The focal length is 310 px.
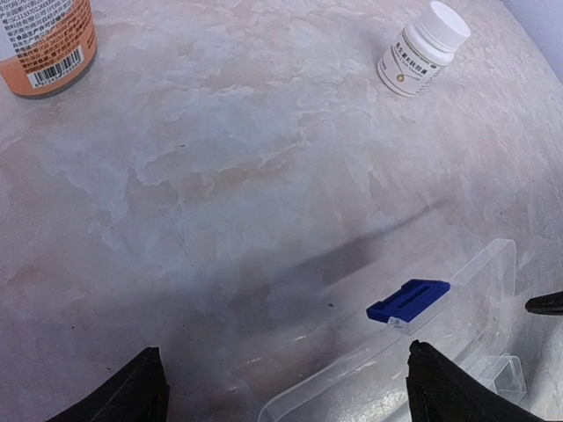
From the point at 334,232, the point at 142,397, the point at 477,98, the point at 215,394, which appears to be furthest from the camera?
the point at 477,98

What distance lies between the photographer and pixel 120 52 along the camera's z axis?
13.1 cm

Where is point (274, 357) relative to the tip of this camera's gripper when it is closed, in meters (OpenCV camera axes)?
(-0.004, 0.005, 0.015)

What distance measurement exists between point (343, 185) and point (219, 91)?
7.4 cm

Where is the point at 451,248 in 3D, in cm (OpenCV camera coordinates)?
(9.2, 2.0, 15.1)

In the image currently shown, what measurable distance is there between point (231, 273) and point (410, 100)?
0.15 m

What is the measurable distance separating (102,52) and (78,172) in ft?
0.23

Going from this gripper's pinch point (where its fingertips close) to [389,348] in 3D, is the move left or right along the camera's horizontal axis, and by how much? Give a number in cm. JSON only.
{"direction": "right", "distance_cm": 4.6}

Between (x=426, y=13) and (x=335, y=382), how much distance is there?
0.18 meters

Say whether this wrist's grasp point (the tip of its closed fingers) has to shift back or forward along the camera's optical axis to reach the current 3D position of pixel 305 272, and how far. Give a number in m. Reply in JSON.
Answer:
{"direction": "forward", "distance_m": 0.030}

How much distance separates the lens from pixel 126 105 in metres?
0.12

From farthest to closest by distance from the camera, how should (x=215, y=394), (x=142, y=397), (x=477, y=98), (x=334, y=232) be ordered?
(x=477, y=98) → (x=334, y=232) → (x=215, y=394) → (x=142, y=397)

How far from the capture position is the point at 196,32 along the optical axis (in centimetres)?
14.8

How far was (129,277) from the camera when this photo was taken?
10.4 cm

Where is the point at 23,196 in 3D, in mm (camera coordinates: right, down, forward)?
(-108, -6, 98)

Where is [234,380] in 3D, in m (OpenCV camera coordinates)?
(-0.018, 0.062, 0.103)

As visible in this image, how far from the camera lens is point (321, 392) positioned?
0.11 metres

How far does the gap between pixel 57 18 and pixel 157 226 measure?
0.09 metres

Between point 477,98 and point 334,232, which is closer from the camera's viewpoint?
point 334,232

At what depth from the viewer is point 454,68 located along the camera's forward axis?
0.21 m

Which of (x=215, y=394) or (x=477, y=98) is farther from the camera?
(x=477, y=98)

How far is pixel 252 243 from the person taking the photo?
0.398 feet

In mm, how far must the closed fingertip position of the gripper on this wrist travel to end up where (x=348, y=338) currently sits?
37

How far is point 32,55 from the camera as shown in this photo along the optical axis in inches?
3.35

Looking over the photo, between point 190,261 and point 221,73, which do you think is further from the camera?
point 221,73

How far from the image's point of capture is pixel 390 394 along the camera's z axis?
0.12 m
